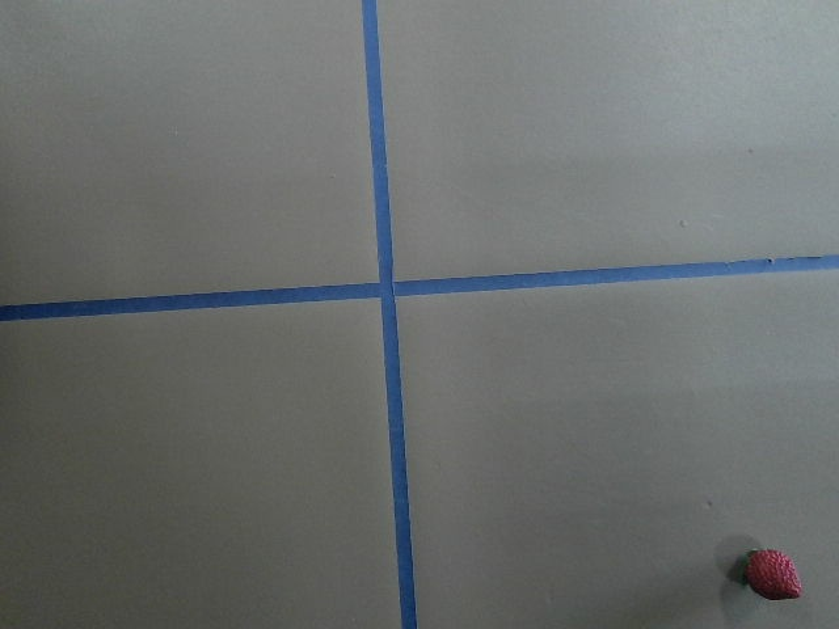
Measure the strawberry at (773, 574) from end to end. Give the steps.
Physical span ≈ 3.0 cm
Opposite edges: (773, 549), (773, 599)
Apparent span = 599 − 549 = 50 px
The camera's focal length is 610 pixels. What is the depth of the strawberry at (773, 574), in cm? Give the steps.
Depth = focal length × physical span ÷ apparent span = 610 × 3.0 ÷ 50 = 36.6 cm
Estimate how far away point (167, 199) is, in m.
0.403
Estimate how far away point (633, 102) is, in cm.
42.2
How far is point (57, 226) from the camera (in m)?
0.399
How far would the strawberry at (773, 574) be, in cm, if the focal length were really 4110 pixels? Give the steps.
Depth = focal length × physical span ÷ apparent span = 4110 × 3.0 ÷ 50 = 246.6 cm
